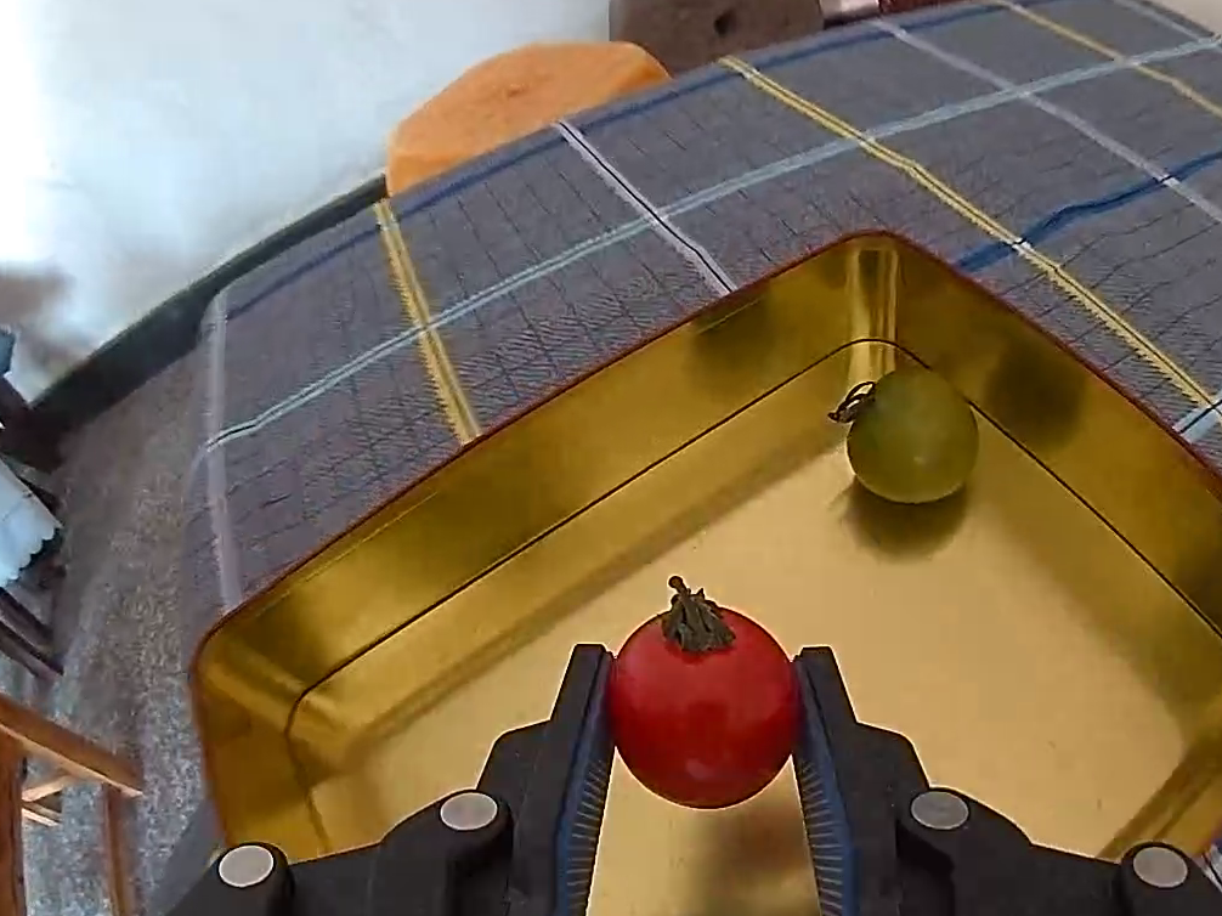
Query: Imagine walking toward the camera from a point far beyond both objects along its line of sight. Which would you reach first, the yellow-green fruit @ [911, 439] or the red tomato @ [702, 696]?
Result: the yellow-green fruit
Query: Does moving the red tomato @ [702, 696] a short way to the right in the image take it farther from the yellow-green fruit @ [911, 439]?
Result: no
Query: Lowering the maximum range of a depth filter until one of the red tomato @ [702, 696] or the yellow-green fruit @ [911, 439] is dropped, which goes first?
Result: the yellow-green fruit
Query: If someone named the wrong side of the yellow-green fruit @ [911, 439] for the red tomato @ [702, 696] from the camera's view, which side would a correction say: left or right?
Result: left
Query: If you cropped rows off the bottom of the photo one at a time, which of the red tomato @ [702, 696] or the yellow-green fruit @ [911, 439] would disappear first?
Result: the red tomato
